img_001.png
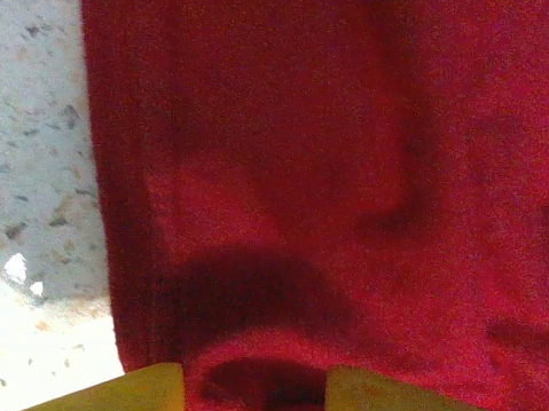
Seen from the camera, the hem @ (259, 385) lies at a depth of 0.11 m.
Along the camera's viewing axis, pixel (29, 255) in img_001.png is 0.09 m out.
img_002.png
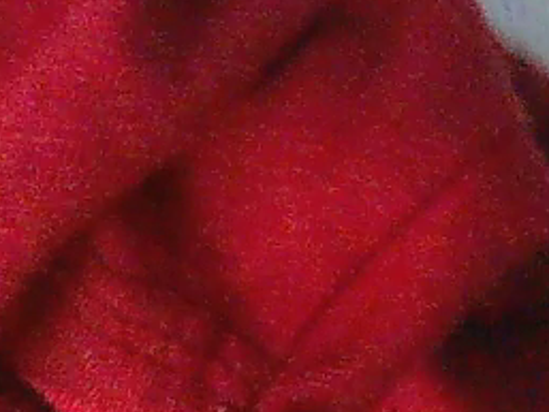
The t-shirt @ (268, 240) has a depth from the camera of 0.09 m.
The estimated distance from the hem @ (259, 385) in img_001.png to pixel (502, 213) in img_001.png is 0.07 m.
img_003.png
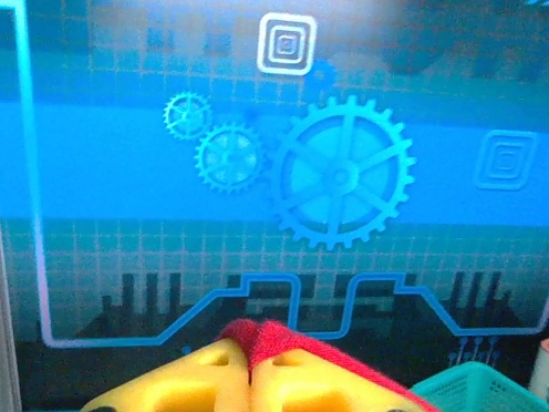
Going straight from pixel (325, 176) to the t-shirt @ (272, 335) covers 0.71 m.
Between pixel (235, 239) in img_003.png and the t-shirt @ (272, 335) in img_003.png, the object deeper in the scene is pixel (235, 239) in img_003.png.
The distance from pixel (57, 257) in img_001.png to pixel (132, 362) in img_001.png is 0.03 m.
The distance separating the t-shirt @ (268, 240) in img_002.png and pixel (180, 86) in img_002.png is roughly 0.02 m.
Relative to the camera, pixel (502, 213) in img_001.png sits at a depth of 0.11 m.
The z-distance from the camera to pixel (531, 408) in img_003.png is 0.86 m.
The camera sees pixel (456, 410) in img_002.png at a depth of 0.10 m.
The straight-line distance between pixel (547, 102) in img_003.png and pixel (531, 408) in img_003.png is 0.58 m.
